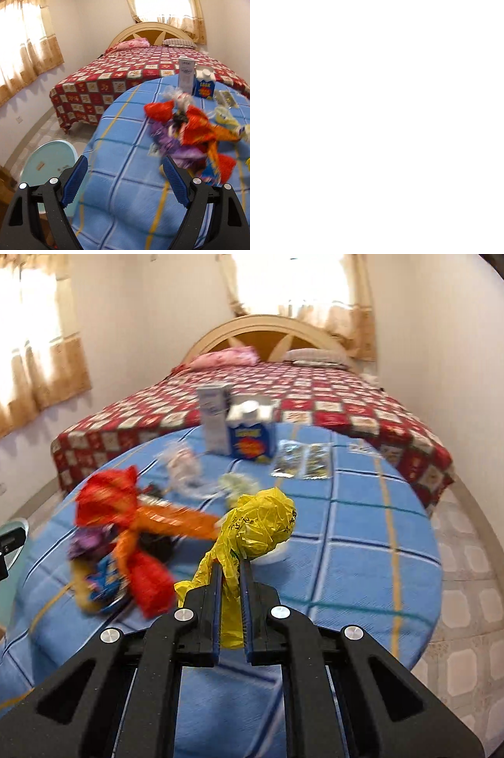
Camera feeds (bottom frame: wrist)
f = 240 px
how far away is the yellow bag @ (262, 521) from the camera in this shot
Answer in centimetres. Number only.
11.9
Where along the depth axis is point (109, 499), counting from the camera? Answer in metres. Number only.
0.198
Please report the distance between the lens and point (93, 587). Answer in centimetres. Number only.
17.0
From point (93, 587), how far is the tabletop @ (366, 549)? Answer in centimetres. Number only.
26.9
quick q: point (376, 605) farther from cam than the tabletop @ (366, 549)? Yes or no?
No.
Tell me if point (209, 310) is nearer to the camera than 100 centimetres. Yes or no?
No.
